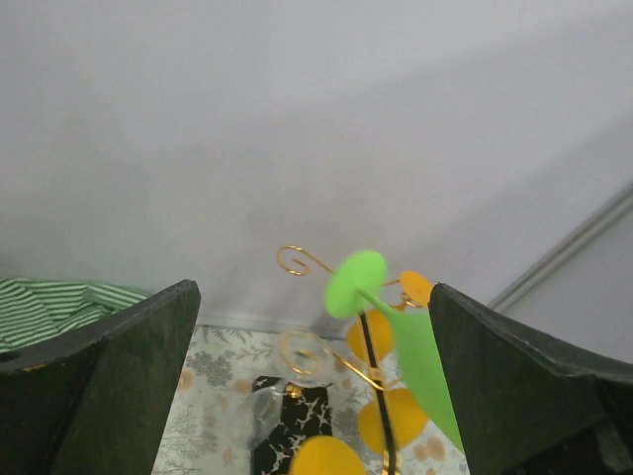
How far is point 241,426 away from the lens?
24.51 inches

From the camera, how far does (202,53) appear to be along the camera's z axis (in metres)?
0.407

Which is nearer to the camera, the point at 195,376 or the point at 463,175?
the point at 463,175

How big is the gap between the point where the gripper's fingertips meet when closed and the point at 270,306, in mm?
642

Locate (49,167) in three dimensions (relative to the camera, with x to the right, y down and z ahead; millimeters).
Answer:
(-333, -93, 470)

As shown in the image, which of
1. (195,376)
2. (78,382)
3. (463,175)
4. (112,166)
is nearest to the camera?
(78,382)

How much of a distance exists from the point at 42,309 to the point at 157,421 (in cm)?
61.6

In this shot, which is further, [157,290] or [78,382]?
[157,290]

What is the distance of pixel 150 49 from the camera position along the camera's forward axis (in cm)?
39.5

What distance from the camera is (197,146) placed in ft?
1.589

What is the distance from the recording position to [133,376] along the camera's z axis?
3.94 inches

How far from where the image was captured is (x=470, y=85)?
0.491 metres

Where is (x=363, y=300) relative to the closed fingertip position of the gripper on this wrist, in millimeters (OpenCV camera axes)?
(46, 36, 217)

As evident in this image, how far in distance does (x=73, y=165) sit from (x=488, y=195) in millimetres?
613

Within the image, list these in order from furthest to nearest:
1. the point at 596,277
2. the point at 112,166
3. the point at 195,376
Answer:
the point at 596,277 > the point at 195,376 > the point at 112,166

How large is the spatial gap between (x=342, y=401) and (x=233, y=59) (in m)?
0.616

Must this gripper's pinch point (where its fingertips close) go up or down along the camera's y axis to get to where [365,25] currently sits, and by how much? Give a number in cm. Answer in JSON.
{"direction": "up", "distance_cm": 25.6}

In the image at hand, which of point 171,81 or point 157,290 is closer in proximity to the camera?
point 171,81

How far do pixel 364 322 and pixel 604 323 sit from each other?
50.5 centimetres

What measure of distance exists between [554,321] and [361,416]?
47.0 centimetres

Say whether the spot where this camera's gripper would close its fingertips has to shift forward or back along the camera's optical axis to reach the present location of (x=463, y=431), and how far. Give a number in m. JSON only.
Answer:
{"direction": "back", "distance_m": 0.031}

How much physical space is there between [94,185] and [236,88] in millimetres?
233

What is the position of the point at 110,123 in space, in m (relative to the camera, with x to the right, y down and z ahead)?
(-0.242, -0.139, 0.442)

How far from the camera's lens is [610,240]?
2.337 ft

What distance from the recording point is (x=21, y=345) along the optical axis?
1.798 ft

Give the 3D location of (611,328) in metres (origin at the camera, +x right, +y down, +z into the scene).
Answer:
(0.531, 0.155, 0.690)

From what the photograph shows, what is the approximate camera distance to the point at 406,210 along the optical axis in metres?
0.634
